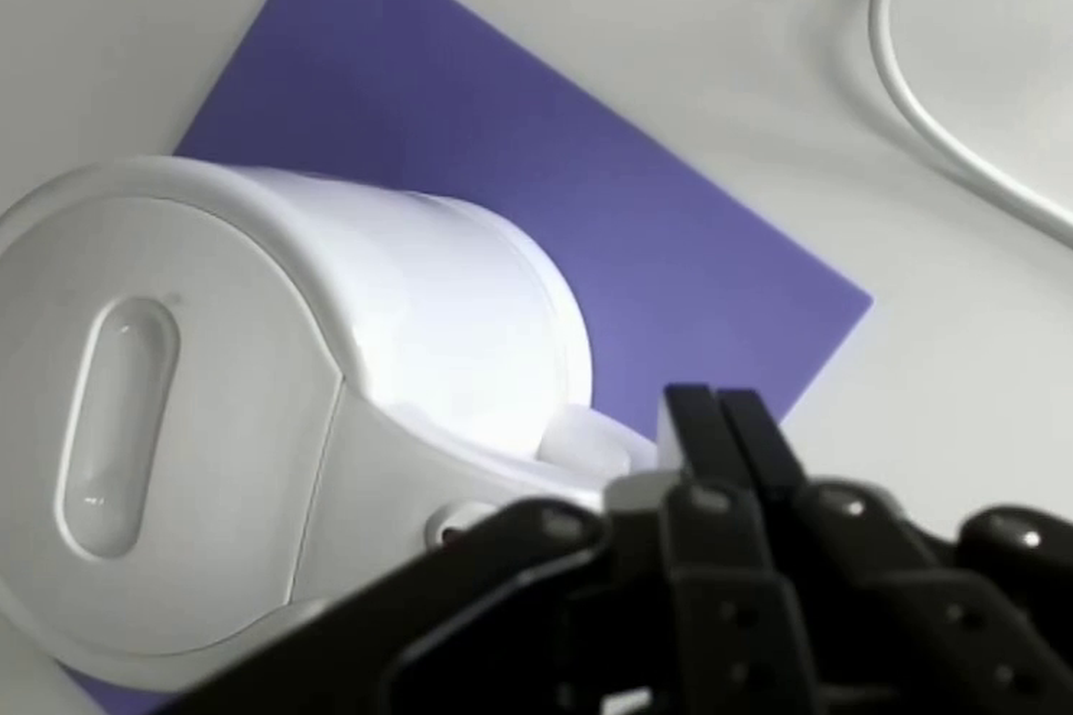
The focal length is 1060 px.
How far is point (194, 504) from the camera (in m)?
0.234
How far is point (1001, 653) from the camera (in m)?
0.093
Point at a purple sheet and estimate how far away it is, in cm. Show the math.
Pixel: (380, 91)
Opposite edges: (248, 30), (814, 376)
Size in pixels = √((814 - 248)² + (376 - 30)²) = 663 px
Actual size ≈ 26.1 cm
Distance from the camera = focal length × actual size / size in pixels = 1060 × 26.1 / 663 = 41.7 cm
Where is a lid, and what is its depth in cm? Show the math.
Pixel: (130, 361)
Opposite edges: (62, 659), (176, 201)
Size in pixels = √((176 - 62)² + (659 - 201)²) = 472 px
Actual size ≈ 10.9 cm
Distance from the camera = focal length × actual size / size in pixels = 1060 × 10.9 / 472 = 24.5 cm
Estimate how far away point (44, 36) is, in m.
0.460
